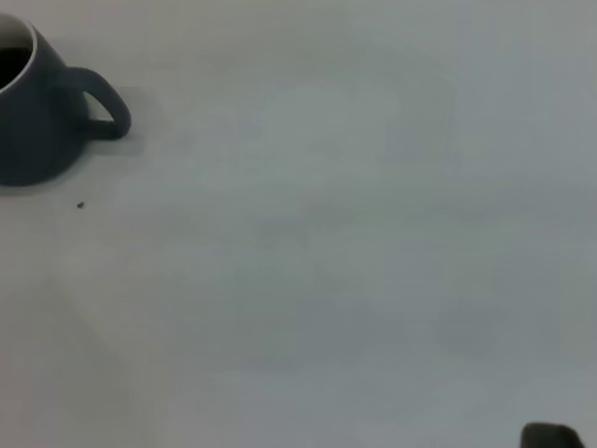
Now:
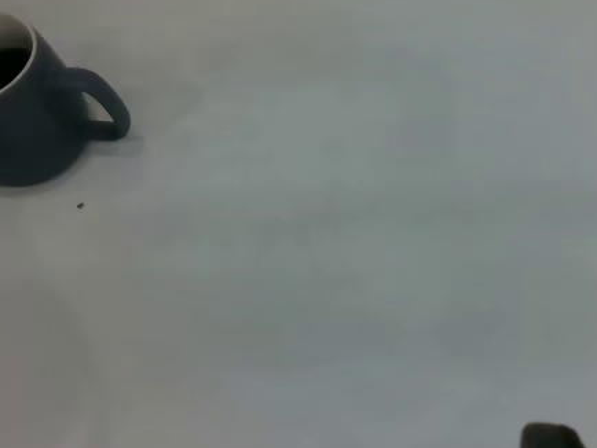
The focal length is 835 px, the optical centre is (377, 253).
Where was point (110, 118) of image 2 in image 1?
[111, 118]
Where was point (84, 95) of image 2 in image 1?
[85, 94]
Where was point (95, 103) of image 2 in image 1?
[96, 103]
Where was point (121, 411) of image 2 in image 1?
[122, 410]
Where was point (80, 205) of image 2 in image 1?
[81, 204]
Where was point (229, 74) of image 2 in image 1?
[229, 74]
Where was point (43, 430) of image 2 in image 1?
[44, 430]
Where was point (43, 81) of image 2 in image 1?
[44, 81]
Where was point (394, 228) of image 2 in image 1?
[394, 228]
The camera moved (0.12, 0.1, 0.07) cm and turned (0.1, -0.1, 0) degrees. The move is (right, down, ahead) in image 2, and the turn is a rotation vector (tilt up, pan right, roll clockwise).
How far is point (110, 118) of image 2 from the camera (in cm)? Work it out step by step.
Match in image 1: (111, 118)
Lens distortion: small
With the camera's turn undone = (111, 118) rotated by (-0.1, 0.1, 0) degrees = (113, 120)
Shift in x = 113 - 110 = 3 px, too small to triangulate
Depth by eye ~ 59.3 cm
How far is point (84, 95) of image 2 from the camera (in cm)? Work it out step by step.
Match in image 1: (85, 94)
Lens distortion: small
With the camera's turn undone = (85, 94) rotated by (-0.1, 0.1, 0) degrees = (87, 96)
Shift in x = 87 - 84 = 3 px, too small to triangulate
Depth by eye ~ 59.6 cm
